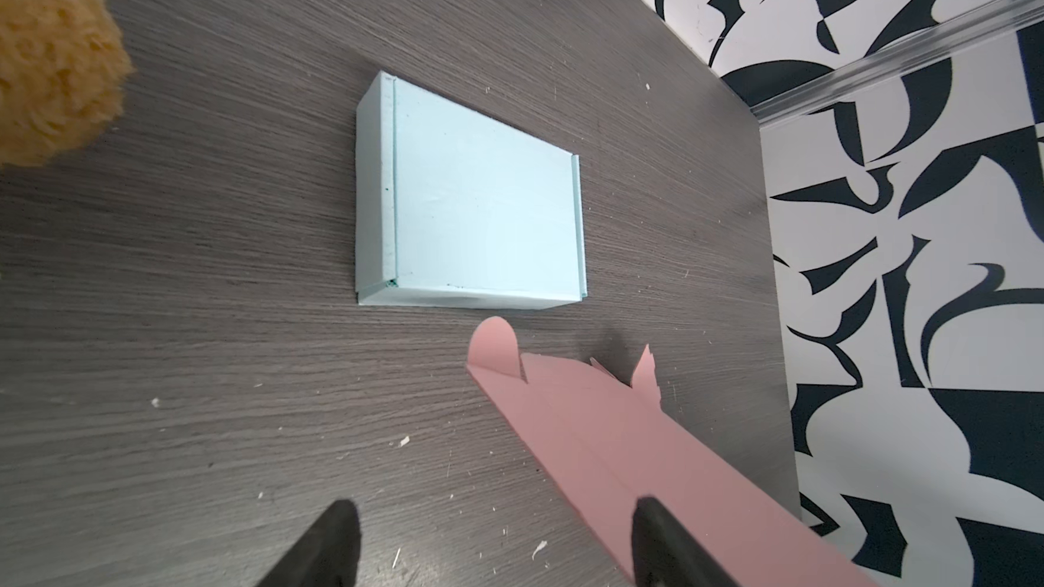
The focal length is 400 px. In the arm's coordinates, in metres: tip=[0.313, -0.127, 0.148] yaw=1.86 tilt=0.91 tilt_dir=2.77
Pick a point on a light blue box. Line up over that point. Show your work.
Light blue box: at (467, 193)
Going straight down, the gripper lands at: (317, 453)
Gap right in the picture ≈ 0.055 m
Gap up in the picture ≈ 0.130 m
Picture right, in the arm's axes = (cos(yaw), sin(yaw)) = (cos(1.86), sin(1.86)) = (-0.285, 0.958)
Picture up, in the arm's axes = (-sin(yaw), cos(yaw)) = (-0.958, -0.285)
Move = gap right · picture right + gap up · picture up = 0.055 · (-0.285, 0.958) + 0.130 · (-0.958, -0.285) = (-0.140, 0.016) m
New position = tip + move = (0.313, -0.127) + (-0.140, 0.016) = (0.173, -0.111) m
Distance to move = √((-0.140)² + 0.016²) = 0.141 m
Already lined up (within 0.02 m)? 0.141 ≥ 0.02, so no
